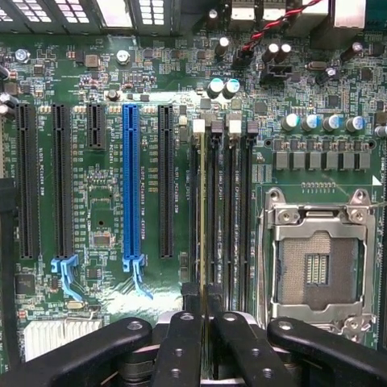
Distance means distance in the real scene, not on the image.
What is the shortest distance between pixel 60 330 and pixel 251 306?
0.118 metres

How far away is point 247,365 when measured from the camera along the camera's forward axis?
7.9 centimetres

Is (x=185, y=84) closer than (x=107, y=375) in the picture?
No

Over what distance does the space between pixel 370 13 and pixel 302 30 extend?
0.042 m

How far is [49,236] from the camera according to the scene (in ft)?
0.630

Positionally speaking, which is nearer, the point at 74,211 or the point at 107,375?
the point at 107,375

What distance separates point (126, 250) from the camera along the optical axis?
0.186 meters

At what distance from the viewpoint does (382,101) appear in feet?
0.664

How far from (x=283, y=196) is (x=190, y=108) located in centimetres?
7.9

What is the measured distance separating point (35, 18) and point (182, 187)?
123 millimetres

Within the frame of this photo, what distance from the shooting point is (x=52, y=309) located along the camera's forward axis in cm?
19.4

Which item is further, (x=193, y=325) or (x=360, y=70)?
(x=360, y=70)

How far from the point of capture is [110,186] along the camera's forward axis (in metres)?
0.193

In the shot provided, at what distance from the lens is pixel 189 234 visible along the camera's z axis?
0.198 meters

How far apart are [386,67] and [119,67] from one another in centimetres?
16.7

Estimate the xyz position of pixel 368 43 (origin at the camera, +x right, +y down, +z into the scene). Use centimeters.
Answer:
(11.0, -9.4, 20.0)

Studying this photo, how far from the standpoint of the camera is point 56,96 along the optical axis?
0.188 m

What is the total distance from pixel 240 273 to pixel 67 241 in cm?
10.8

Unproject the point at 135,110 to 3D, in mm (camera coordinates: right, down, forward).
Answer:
(-34, -47, 182)

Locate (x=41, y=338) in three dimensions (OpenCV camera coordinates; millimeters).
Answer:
(-91, 87, 186)

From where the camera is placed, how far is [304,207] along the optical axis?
0.654ft
